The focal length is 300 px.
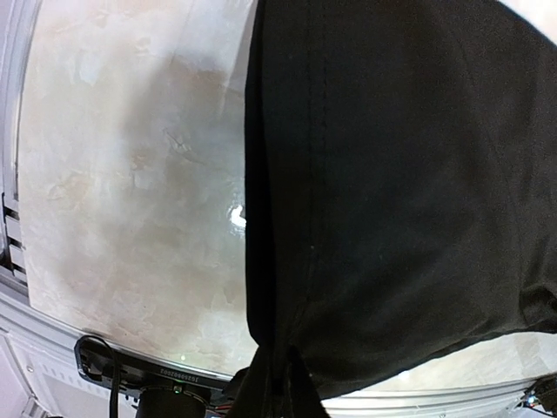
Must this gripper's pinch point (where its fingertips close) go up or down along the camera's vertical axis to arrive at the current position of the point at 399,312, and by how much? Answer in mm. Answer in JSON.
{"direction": "down", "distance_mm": 26}

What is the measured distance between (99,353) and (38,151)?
0.575 feet

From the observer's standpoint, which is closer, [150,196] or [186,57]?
[186,57]

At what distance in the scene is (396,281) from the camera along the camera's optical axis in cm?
18.0

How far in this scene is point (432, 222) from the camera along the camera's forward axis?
0.532 feet

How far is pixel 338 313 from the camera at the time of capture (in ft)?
0.62

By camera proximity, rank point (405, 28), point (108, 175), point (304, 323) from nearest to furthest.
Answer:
point (405, 28), point (108, 175), point (304, 323)

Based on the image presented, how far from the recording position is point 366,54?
0.12 meters

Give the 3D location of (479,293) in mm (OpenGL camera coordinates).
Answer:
(167, -73, -196)

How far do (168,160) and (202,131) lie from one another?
0.078 feet

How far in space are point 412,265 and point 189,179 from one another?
14.5 cm

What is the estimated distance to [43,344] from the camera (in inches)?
8.29

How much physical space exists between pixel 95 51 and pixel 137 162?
6.2cm

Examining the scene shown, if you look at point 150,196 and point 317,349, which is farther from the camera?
point 317,349

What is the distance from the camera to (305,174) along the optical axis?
0.483 ft

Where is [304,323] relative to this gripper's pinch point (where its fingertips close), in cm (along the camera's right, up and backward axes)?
(1.8, -2.7, -9.6)

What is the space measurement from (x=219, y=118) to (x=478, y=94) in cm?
14.1

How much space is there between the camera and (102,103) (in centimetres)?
12.6

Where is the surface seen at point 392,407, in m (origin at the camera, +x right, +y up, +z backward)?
(0.146, -0.254, -0.292)

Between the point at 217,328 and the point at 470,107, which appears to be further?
the point at 217,328

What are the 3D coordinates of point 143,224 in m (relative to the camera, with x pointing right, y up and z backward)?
(-0.076, -0.011, -0.158)

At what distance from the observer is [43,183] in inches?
5.57

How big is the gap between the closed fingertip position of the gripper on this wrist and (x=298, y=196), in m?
0.08

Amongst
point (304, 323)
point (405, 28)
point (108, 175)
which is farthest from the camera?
point (304, 323)

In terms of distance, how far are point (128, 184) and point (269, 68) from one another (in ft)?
0.31

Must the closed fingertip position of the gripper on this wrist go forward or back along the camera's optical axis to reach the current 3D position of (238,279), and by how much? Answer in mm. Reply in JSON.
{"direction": "forward", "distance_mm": 86}

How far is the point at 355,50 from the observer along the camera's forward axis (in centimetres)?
12.2
